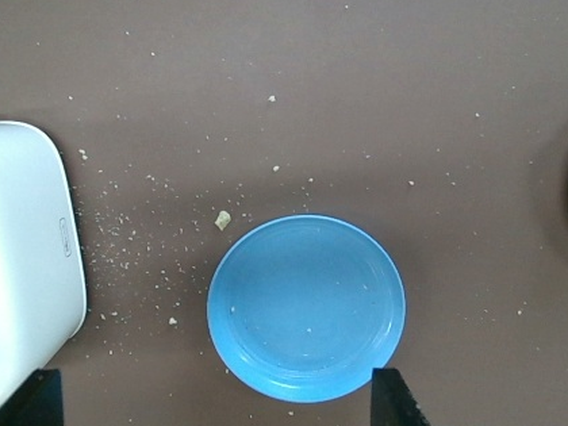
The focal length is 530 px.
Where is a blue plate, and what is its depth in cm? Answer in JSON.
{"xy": [306, 294], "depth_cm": 54.1}
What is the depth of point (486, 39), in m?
0.506
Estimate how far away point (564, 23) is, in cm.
50.2
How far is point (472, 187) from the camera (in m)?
0.527
